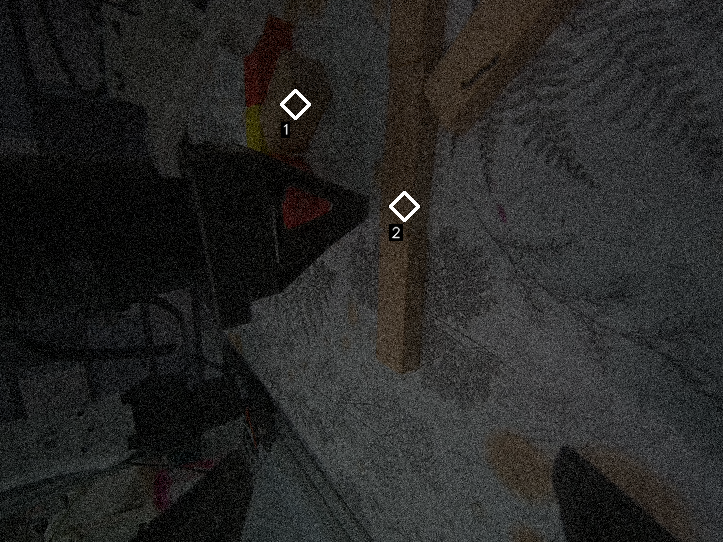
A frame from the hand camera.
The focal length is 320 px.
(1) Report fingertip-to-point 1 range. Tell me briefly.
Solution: Distance is 0.221 metres.
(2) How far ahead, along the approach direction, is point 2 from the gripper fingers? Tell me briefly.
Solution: Looks like 0.102 metres.
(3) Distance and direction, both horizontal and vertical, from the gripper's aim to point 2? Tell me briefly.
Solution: Move the gripper 0.002 metres right and 0.048 metres up.
